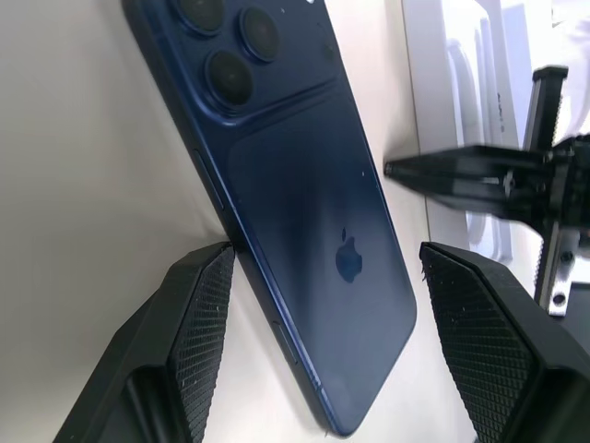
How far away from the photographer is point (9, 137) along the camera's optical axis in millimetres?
65

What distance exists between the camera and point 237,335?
102mm

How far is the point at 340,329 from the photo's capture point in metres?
0.121

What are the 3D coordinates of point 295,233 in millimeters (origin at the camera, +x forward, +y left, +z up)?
(107, 1, -3)

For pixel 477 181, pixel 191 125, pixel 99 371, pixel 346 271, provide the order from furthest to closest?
pixel 477 181
pixel 346 271
pixel 191 125
pixel 99 371

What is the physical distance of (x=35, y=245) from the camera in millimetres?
67

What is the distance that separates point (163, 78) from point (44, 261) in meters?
0.047

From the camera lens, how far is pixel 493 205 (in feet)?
0.561

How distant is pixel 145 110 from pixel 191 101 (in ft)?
0.035

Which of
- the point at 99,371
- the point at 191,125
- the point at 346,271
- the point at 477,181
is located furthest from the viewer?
the point at 477,181

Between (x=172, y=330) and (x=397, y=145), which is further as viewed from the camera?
(x=397, y=145)

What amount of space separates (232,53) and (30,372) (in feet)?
0.270

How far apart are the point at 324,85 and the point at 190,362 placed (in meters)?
0.094

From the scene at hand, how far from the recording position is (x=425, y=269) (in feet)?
0.352

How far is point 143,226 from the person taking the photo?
81 millimetres

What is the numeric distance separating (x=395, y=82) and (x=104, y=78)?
14.9 centimetres

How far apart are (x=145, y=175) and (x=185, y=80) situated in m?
0.024

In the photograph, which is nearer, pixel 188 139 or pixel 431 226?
pixel 188 139

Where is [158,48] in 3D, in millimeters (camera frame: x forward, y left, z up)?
(81, 32, 40)

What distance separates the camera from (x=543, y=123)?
0.618ft

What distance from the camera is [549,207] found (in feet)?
0.540

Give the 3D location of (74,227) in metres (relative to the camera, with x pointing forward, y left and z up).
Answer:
(0.072, 0.045, -0.001)
